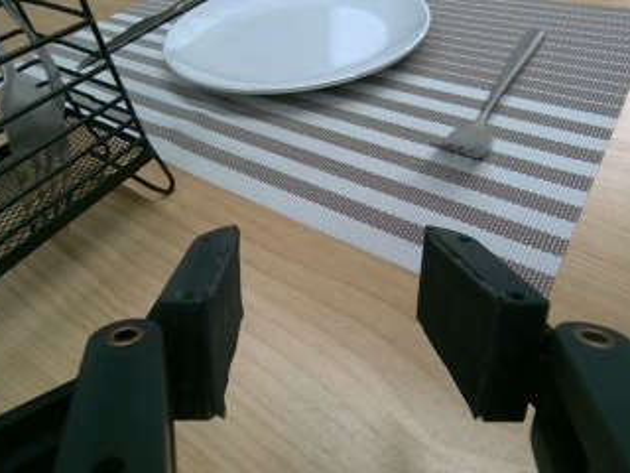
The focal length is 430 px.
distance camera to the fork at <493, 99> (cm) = 25.8
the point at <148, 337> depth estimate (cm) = 6.5
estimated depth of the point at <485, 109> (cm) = 25.3
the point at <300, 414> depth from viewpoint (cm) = 15.1
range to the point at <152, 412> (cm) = 5.1
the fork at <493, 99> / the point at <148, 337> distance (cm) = 25.3
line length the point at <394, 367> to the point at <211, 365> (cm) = 10.1
